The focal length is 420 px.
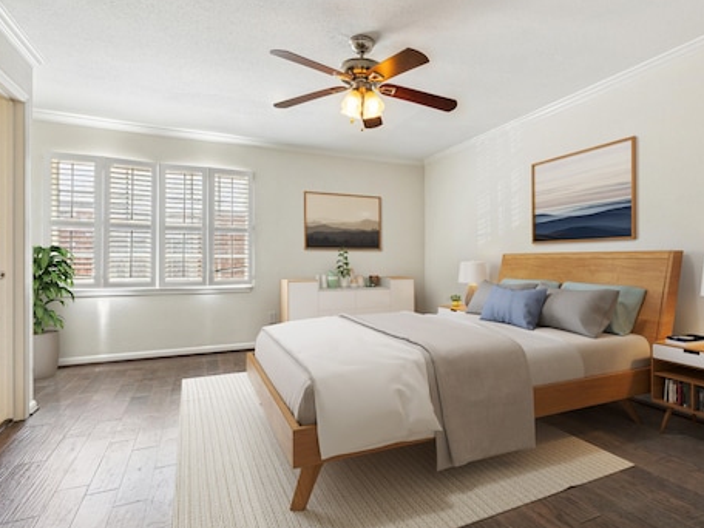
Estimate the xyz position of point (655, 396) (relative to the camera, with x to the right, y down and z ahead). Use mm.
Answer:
(2139, 929, 2740)

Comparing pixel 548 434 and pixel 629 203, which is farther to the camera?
pixel 629 203

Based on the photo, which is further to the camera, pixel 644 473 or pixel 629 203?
pixel 629 203

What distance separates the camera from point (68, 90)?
4.29 meters

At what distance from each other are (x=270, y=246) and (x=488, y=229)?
9.46ft

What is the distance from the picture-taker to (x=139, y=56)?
348 cm

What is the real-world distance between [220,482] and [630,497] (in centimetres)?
211

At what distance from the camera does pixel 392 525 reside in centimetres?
189

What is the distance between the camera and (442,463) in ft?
7.19

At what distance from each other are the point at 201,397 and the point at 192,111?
294 centimetres

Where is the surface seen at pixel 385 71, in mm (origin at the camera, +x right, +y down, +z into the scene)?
(230, -1242, 2718)

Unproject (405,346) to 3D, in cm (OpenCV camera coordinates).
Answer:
(34, 50, 255)

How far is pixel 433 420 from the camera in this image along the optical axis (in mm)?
2140

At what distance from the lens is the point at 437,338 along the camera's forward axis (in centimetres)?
264

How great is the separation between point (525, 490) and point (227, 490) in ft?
5.04

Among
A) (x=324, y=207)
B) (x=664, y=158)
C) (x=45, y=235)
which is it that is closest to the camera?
(x=664, y=158)

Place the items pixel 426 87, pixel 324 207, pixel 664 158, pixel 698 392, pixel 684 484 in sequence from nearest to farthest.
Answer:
pixel 684 484
pixel 698 392
pixel 664 158
pixel 426 87
pixel 324 207

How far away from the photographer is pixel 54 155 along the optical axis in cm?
503

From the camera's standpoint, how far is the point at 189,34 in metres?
3.09

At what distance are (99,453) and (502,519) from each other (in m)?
2.39

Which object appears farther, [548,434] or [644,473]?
[548,434]

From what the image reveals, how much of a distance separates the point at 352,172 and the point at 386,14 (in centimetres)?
357

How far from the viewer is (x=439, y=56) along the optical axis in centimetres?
321
